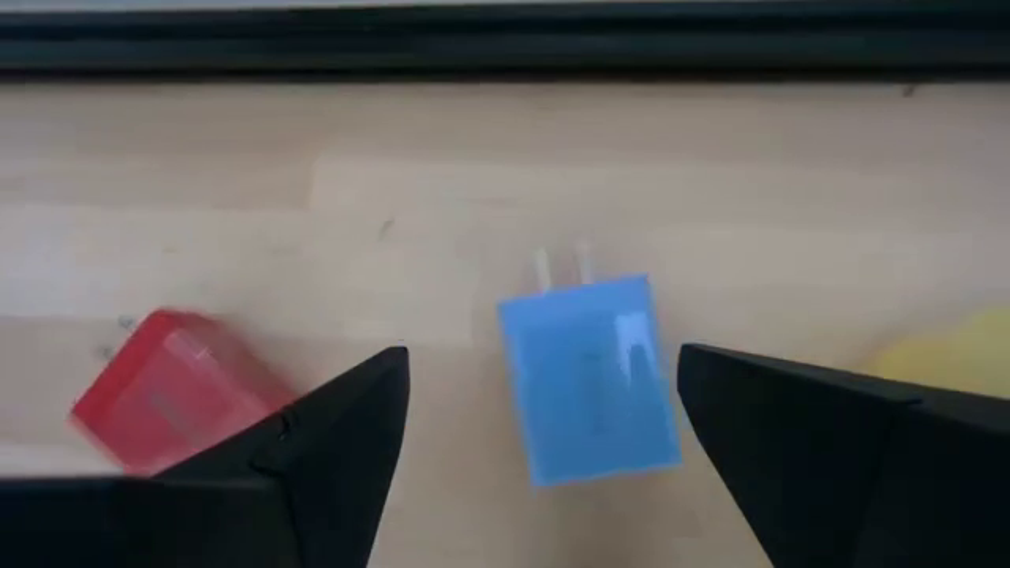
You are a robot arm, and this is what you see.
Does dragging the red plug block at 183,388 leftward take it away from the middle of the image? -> yes
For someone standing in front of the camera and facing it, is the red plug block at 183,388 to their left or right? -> right
